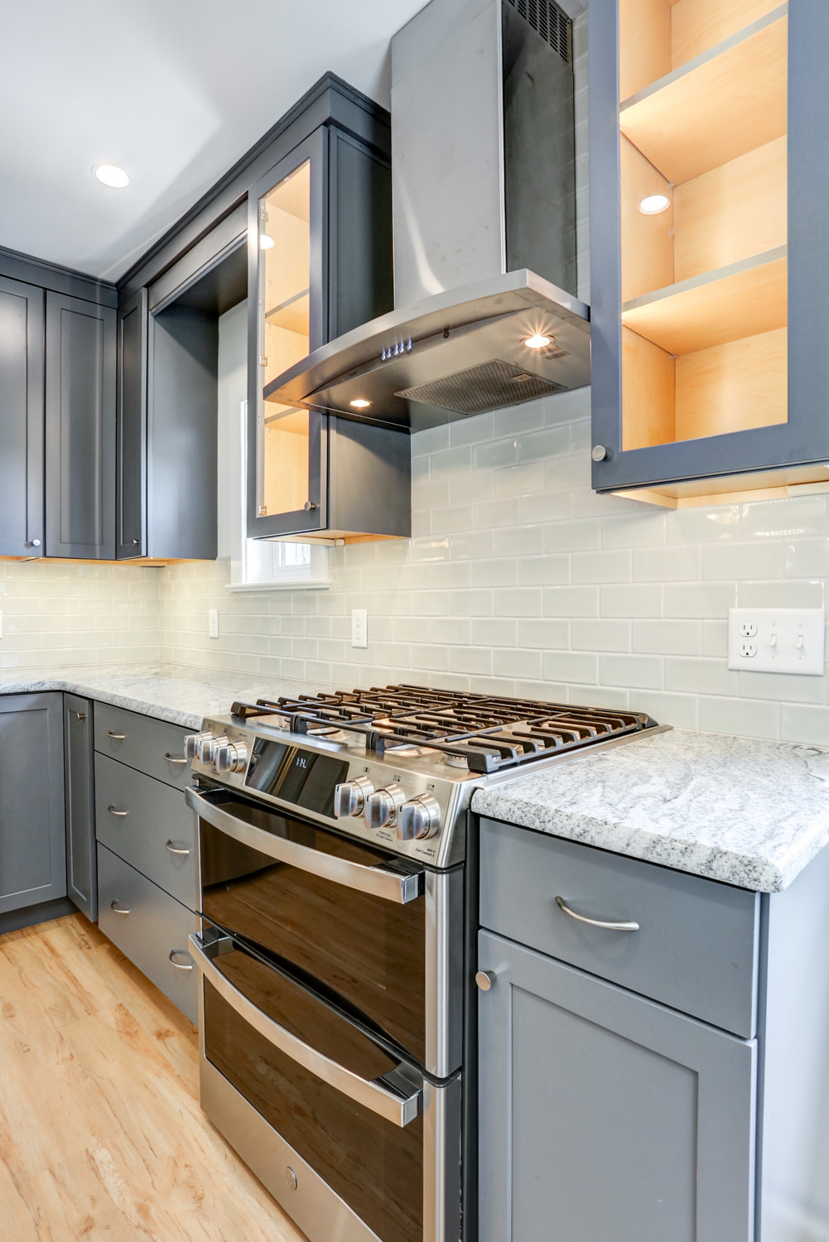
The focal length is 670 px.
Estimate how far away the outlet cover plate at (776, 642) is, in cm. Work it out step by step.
Opposite edges: (728, 640), (825, 640)
Real span ≈ 18.1 cm
Apparent span = 825 − 728 = 97 px
Depth = focal length × real span ÷ apparent span = 670 × 18.1 ÷ 97 = 125.0 cm
